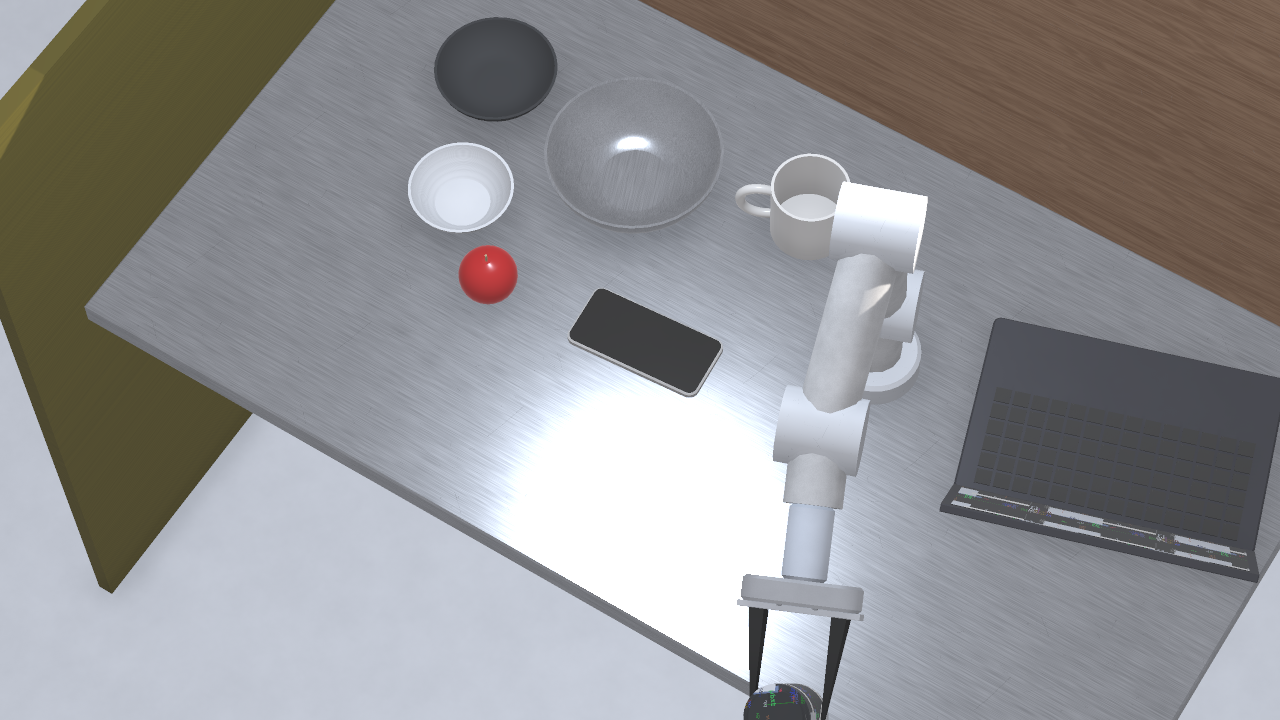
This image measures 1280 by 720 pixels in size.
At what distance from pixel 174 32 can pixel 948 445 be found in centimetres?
95.1

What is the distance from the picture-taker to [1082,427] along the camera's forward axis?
3343 mm

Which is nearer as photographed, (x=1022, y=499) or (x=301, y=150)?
(x=1022, y=499)

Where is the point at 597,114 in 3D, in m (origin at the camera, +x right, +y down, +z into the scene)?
(-0.045, -0.258, 3.516)

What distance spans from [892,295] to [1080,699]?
430 mm

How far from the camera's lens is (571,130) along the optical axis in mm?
3503

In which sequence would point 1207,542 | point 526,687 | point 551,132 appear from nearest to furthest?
1. point 1207,542
2. point 551,132
3. point 526,687

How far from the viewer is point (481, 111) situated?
3.547 metres

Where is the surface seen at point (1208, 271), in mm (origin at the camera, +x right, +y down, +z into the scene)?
(686, -107, 4035)

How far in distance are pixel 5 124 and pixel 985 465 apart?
1.039m

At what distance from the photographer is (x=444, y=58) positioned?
3.561 m

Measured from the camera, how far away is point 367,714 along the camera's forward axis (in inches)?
160.96

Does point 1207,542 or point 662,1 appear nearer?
point 1207,542

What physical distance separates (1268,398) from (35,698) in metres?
1.611

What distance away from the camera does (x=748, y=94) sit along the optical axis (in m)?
3.560

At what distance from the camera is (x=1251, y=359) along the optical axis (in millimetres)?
3391

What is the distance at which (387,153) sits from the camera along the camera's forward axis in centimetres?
353.2
